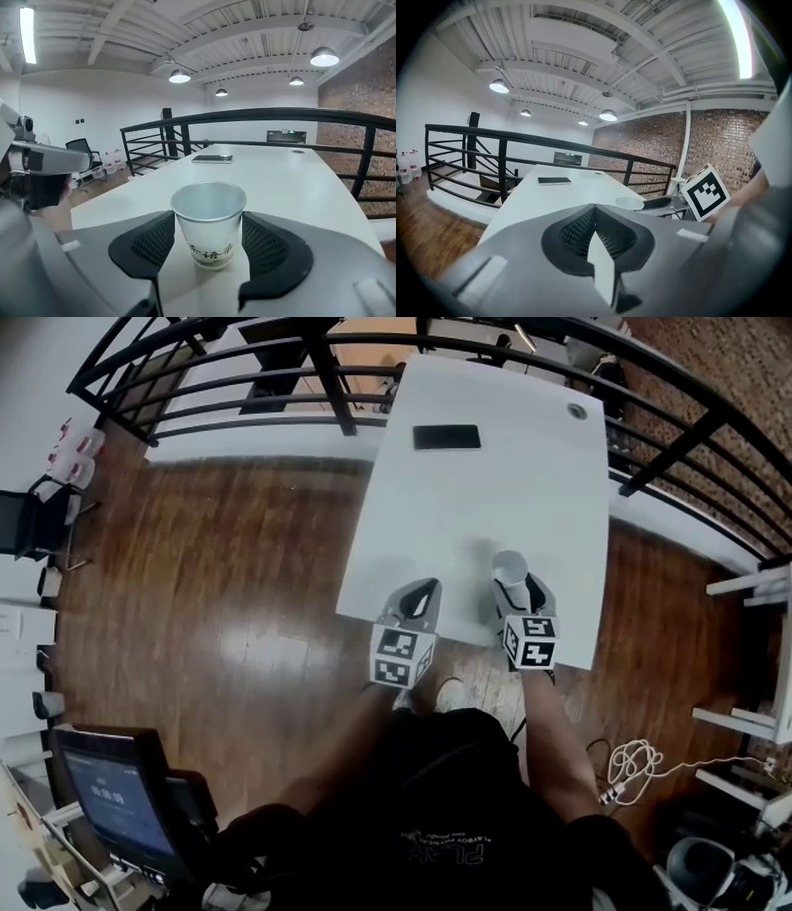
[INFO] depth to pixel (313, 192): 0.2 meters
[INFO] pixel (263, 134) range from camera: 4.8 meters
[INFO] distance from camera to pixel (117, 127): 2.9 meters
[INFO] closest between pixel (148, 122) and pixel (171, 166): Pixel (171, 166)
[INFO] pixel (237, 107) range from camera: 5.3 meters
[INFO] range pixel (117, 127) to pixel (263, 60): 4.9 meters
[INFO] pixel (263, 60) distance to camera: 2.8 meters
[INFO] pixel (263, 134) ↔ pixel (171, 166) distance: 5.5 meters
